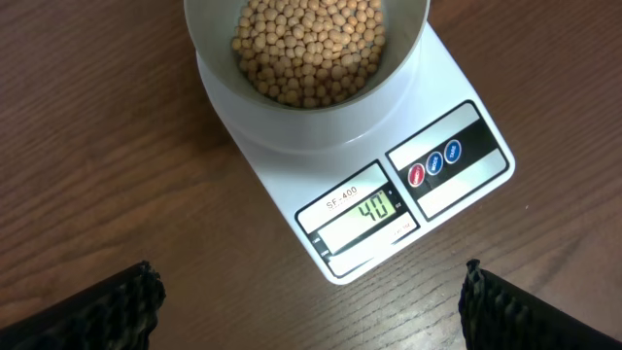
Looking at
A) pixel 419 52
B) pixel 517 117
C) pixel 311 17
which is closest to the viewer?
pixel 311 17

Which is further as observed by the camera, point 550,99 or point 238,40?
point 550,99

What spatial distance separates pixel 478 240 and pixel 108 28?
0.323 m

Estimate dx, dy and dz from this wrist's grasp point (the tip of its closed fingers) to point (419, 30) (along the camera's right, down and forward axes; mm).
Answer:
(49, -100, 48)

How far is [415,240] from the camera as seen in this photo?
22.9 cm

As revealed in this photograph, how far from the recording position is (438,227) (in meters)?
0.228

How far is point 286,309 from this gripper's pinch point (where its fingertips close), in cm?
15.3

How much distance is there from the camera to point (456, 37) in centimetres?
23.0

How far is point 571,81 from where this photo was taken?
225mm

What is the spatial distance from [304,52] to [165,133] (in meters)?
0.129

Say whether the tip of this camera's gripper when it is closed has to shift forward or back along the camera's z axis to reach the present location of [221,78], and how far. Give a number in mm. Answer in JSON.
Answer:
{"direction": "forward", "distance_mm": 57}

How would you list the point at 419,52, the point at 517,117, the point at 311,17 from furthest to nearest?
the point at 517,117 > the point at 419,52 > the point at 311,17

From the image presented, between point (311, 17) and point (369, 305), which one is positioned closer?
point (311, 17)

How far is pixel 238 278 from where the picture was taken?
234 mm

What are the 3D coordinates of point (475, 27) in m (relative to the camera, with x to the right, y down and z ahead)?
(0.119, -0.108, 0.229)

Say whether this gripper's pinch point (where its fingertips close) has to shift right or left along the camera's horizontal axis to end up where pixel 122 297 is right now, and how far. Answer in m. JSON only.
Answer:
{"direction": "left", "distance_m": 0.047}

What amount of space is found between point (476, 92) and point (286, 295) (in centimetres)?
19.4

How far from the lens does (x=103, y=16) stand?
24.4cm

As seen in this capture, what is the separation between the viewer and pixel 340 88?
18.5 centimetres

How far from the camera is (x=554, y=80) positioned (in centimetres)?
22.6

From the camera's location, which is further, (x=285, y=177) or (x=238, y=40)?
(x=285, y=177)

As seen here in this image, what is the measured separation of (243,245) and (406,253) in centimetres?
12.0

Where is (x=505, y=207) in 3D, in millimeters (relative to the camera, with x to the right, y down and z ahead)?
(139, 23, 226)

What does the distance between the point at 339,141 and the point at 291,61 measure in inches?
2.14

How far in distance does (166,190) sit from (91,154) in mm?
66

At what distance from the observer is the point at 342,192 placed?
0.210 metres

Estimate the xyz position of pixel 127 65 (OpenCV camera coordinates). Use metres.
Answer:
(-0.143, -0.085, 0.242)
